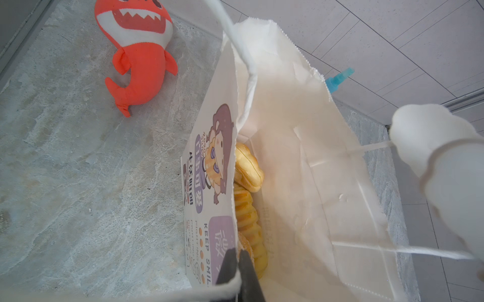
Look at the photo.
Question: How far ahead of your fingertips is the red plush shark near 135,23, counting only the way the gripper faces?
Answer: around 29.9cm

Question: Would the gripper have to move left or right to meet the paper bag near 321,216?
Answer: right

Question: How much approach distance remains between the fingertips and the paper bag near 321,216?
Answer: around 9.2cm

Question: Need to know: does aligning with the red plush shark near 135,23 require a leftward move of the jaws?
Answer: yes

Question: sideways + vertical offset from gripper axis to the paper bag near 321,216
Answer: right by 10.8cm / down by 6.4cm

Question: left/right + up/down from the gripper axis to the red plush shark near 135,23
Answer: left by 16.7cm / up by 15.3cm

